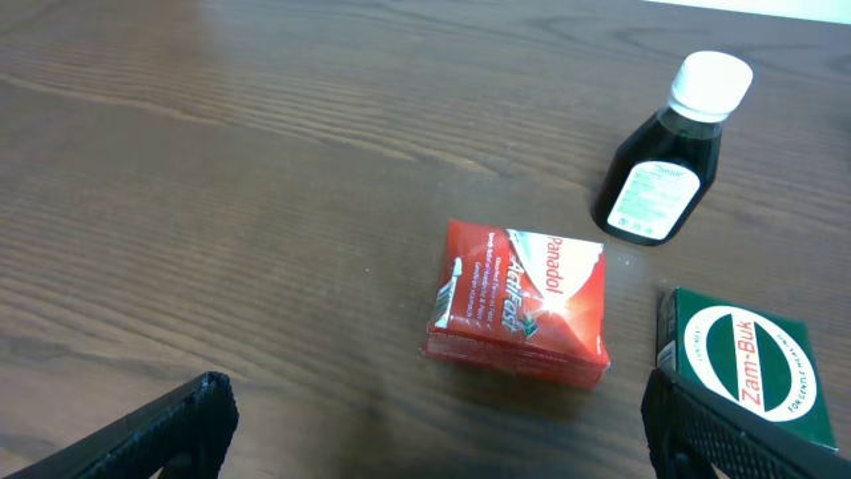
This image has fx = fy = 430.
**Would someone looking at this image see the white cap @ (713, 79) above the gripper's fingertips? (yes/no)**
Yes.

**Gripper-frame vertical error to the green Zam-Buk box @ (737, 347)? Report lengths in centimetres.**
Go 6.1 cm down.

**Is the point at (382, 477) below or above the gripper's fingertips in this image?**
In the image, the point at (382, 477) is below the gripper's fingertips.

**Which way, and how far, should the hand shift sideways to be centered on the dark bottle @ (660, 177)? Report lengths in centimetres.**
My estimate is 12.5 cm right.

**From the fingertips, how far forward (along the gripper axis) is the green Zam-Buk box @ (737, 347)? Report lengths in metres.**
0.087 m ahead.

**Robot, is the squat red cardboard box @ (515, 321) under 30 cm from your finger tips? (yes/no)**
yes

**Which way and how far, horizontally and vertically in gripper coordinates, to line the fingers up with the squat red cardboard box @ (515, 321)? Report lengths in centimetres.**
Shift 4.1 cm right and 5.0 cm down.

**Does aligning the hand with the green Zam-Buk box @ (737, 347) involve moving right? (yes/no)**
yes

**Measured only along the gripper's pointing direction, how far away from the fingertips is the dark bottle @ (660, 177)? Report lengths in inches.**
I'd say 6.0 in.

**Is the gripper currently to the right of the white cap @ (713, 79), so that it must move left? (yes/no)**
no

